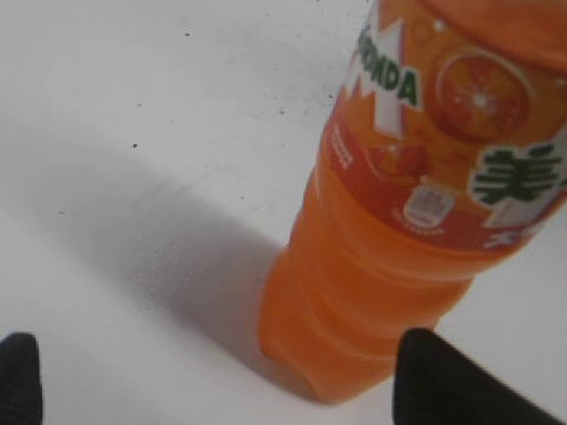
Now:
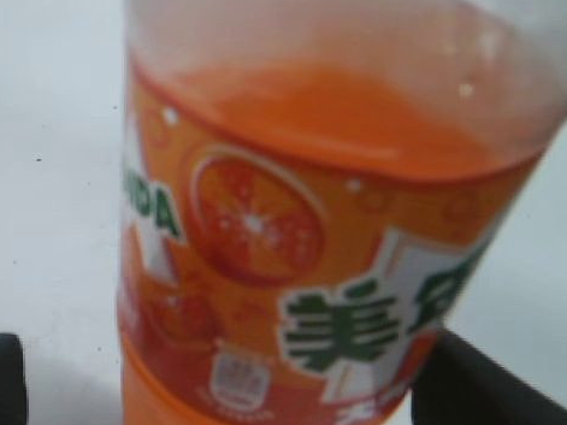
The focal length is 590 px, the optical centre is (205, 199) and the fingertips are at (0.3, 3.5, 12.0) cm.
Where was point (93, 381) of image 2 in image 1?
[236, 221]
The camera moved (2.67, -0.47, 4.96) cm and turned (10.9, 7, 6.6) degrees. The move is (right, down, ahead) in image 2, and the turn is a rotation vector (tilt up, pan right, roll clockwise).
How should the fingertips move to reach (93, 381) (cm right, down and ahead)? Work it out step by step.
In image 1: (236, 221)
Lens distortion: small
With the camera's turn undone = (236, 221) rotated by (-10.9, -7, -6.6) degrees = (173, 336)
Shift in x = 173 - 93 = 80 px
Pixels from centre = 173 - 205 = -32 px
Depth = (focal length * move right - pixels from centre * move ahead) / shift = (590 * 2.67 - (-32) * 4.96) / 80 = (1575.3 - (-158.72)) / 80 = 1734.02 / 80 = 21.7 cm
Right of the camera = (x - centre x) * depth / focal length = (93 - 205) * 21.7 / 590 = -4.1 cm
Down from the camera = (y - centre y) * depth / focal length = (381 - 199) * 21.7 / 590 = 6.7 cm
Offset = (right, down, depth) - fingertips = (-4.1, 6.7, 21.7) - (0.3, 3.5, 12.0) = (-4.4, 3.2, 9.7) cm
Between the fingers? no
